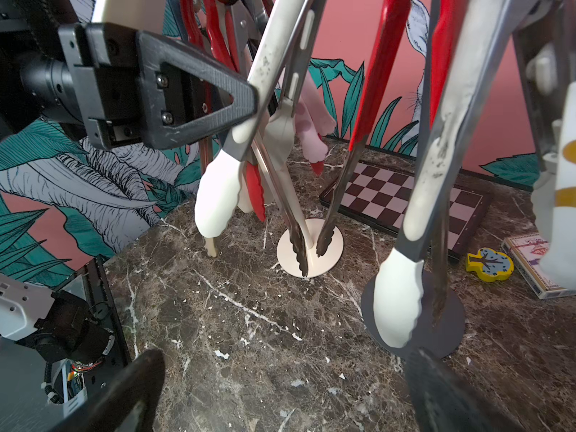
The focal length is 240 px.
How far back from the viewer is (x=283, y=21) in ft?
0.462

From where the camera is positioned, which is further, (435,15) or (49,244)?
(49,244)

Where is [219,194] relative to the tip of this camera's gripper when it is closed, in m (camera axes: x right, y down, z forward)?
(-0.053, -0.069, 0.101)

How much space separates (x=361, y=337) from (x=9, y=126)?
1.471 feet

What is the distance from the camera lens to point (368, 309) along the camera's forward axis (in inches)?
15.49

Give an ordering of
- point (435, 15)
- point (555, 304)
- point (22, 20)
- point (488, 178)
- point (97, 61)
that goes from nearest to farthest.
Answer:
point (435, 15) → point (97, 61) → point (22, 20) → point (555, 304) → point (488, 178)

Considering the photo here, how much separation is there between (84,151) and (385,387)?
30.70 inches

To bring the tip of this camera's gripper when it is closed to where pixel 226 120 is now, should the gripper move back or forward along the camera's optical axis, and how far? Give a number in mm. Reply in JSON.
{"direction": "forward", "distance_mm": 68}

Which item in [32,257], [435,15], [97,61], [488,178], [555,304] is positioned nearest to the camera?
[435,15]

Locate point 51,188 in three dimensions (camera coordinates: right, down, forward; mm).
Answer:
(-578, -61, 572)

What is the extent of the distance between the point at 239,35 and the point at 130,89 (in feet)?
0.394

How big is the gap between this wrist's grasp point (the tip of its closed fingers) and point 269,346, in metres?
0.341

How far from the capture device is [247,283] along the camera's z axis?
19.35 inches

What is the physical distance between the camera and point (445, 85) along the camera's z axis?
111mm

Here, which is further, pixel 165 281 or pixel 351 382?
pixel 165 281

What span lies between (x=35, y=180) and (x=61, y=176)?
47 mm

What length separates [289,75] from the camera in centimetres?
20.5

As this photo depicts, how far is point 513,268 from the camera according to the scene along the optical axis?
366 millimetres

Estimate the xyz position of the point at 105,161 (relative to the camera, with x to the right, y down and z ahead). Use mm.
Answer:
(-483, -132, 625)

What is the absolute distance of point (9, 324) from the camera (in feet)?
1.106

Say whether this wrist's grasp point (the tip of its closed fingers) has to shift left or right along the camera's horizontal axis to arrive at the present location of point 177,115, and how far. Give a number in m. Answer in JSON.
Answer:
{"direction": "left", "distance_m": 0.077}

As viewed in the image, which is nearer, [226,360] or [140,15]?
[140,15]

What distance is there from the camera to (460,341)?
33.5cm

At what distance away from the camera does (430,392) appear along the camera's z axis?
78mm

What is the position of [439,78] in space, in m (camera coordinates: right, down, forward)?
(0.068, -0.058, 0.112)

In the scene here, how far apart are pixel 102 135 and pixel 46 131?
582mm

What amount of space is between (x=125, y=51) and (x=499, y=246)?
1.750ft
